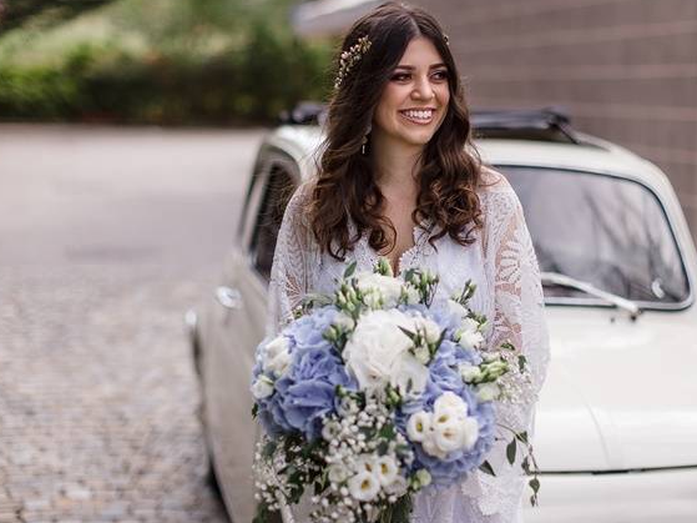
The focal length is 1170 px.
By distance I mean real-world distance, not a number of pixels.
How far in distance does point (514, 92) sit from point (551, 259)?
11.9 metres

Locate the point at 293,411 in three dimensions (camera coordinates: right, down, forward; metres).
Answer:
(-0.11, 0.30, 2.37)

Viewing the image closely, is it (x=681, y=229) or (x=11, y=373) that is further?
(x=11, y=373)

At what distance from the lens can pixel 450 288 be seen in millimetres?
2680

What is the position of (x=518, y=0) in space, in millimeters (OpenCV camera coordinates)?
(2265, -3483, 15454)

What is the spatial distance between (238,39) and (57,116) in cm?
623

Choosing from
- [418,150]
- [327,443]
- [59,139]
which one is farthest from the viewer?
[59,139]

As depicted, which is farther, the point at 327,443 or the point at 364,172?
the point at 364,172

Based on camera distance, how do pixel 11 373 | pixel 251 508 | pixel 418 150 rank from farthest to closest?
1. pixel 11 373
2. pixel 251 508
3. pixel 418 150

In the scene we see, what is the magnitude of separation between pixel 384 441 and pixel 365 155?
88 centimetres

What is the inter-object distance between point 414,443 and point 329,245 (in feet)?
2.07

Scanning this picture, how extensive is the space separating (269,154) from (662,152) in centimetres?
825

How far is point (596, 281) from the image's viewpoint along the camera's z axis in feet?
14.0

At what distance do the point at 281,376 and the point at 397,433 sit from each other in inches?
10.8

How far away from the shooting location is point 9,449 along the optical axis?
247 inches

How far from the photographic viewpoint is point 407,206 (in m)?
2.82

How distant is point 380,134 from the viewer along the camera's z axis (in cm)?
288

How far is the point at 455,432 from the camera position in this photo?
2.27 metres

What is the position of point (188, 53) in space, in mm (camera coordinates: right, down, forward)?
(-4861, -6350, 35723)

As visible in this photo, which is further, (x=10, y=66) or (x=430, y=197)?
(x=10, y=66)

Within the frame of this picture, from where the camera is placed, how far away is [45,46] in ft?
118

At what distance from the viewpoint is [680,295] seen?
4.30m

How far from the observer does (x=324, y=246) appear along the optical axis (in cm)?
279
